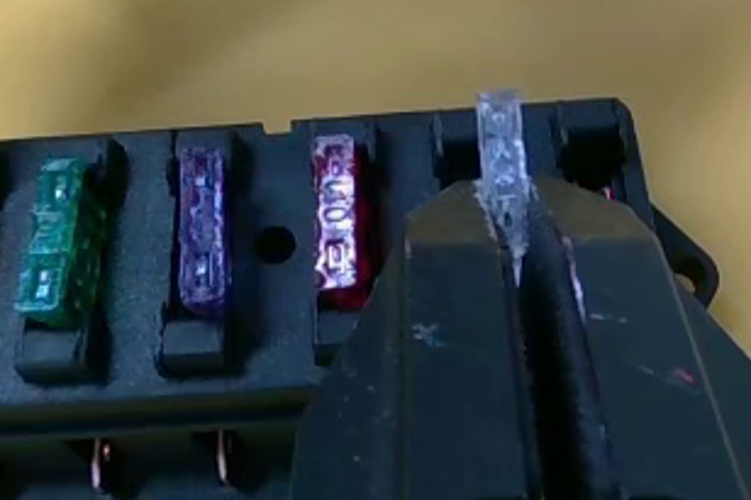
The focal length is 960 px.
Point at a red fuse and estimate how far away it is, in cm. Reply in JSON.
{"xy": [347, 267], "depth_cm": 11.2}
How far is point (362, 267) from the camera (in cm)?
11.3
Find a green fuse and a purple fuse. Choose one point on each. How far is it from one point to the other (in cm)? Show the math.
Green fuse: pixel (59, 276), depth ≈ 11.1 cm
Purple fuse: pixel (201, 191), depth ≈ 11.7 cm
Difference across the image ≈ 1.8 cm
Depth difference = 11.7 − 11.1 = 0.6 cm
Total distance = √(difference across the image² + depth difference²) = √(1.8² + 0.6²) = 1.9 cm
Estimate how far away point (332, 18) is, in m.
0.164
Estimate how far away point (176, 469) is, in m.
0.120
